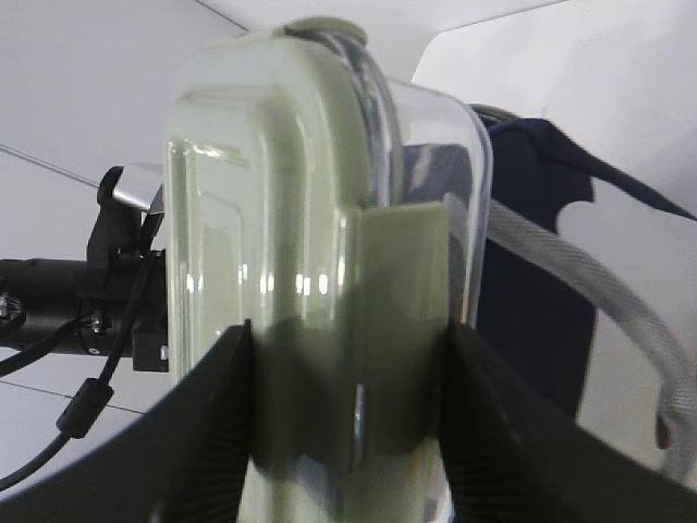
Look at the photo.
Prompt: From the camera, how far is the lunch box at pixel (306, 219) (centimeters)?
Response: 9.5 centimeters.

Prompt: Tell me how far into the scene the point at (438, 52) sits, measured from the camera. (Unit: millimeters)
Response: 759 millimeters.

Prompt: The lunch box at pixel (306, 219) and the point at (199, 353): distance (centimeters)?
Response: 5.9 centimeters.

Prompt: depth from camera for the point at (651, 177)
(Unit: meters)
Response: 0.413 meters.

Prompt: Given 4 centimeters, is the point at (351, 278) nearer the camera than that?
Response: No.

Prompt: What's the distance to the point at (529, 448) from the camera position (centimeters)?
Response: 7.1 centimeters.

